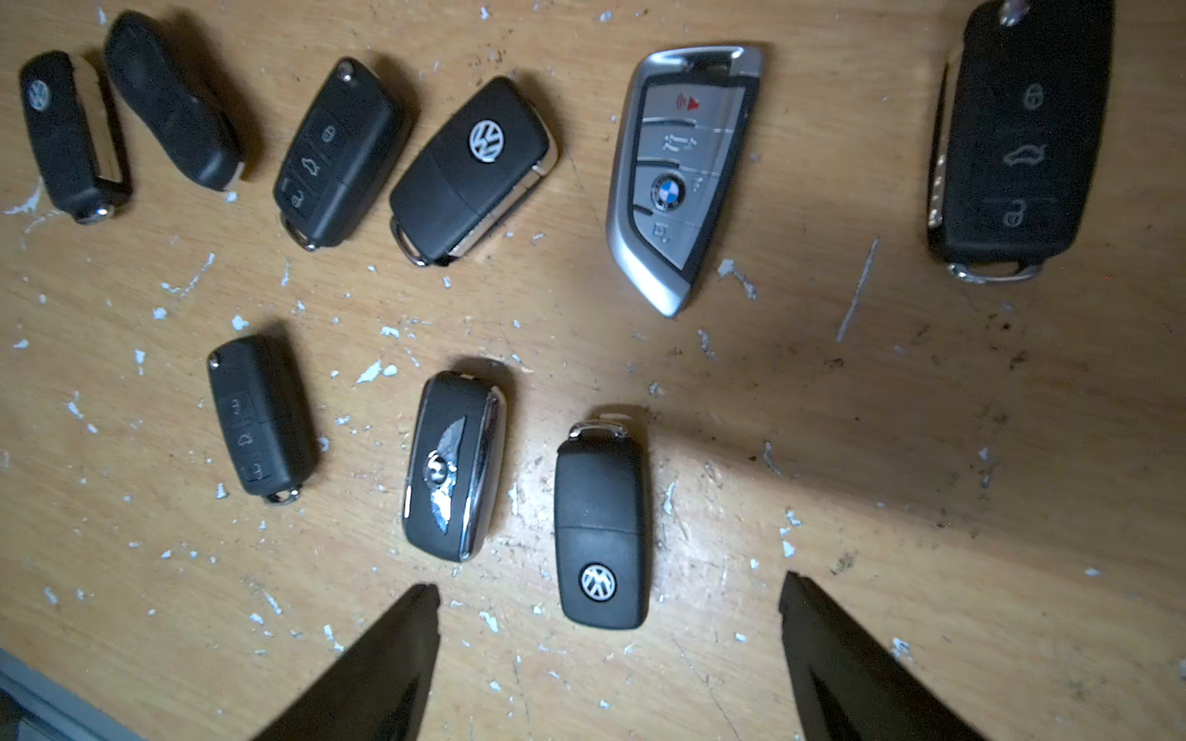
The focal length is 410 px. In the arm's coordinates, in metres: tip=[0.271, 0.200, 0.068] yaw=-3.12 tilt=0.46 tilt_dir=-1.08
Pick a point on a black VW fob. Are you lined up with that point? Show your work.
Black VW fob: pixel (600, 531)
Spot straight below the gripper: (631, 521)
Error right in the picture ≈ -0.010 m
Error up in the picture ≈ -0.004 m
Picture right, in the arm's axes = (cos(yaw), sin(yaw)) = (cos(-3.12), sin(-3.12)) = (-1.000, -0.022)
Picture up, in the arm's axes = (-sin(yaw), cos(yaw)) = (0.022, -1.000)
Move = error right × picture right + error up × picture up = -0.010 × (-1.000, -0.022) + (-0.004) × (0.022, -1.000) = (0.010, 0.004) m
New position = tip + move = (0.271, 0.200) + (0.010, 0.004) = (0.281, 0.204) m
Distance to move = √(0.010² + 0.004²) = 0.011 m
Lined up (within 0.02 m)? 0.011 < 0.02, so yes
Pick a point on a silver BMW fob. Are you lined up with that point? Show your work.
Silver BMW fob: pixel (680, 173)
Spot straight below the gripper: (631, 521)
Error right in the picture ≈ 0.014 m
Error up in the picture ≈ 0.105 m
Picture right, in the arm's axes = (cos(yaw), sin(yaw)) = (cos(-3.12), sin(-3.12)) = (-1.000, -0.022)
Picture up, in the arm's axes = (-sin(yaw), cos(yaw)) = (0.022, -1.000)
Move = error right × picture right + error up × picture up = 0.014 × (-1.000, -0.022) + 0.105 × (0.022, -1.000) = (-0.012, -0.105) m
New position = tip + move = (0.271, 0.200) + (-0.012, -0.105) = (0.259, 0.095) m
Distance to move = √((-0.012)² + (-0.105)²) = 0.106 m
Lined up (within 0.02 m)? 0.106 ≥ 0.02, so no
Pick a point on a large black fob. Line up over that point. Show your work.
Large black fob: pixel (1020, 134)
Spot straight below the gripper: (631, 521)
Error right in the picture ≈ 0.102 m
Error up in the picture ≈ 0.107 m
Picture right, in the arm's axes = (cos(yaw), sin(yaw)) = (cos(-3.12), sin(-3.12)) = (-1.000, -0.022)
Picture up, in the arm's axes = (-sin(yaw), cos(yaw)) = (0.022, -1.000)
Move = error right × picture right + error up × picture up = 0.102 × (-1.000, -0.022) + 0.107 × (0.022, -1.000) = (-0.100, -0.109) m
New position = tip + move = (0.271, 0.200) + (-0.100, -0.109) = (0.171, 0.091) m
Distance to move = √((-0.100)² + (-0.109)²) = 0.148 m
Lined up before the move (within 0.02 m)? 0.148 ≥ 0.02, so no
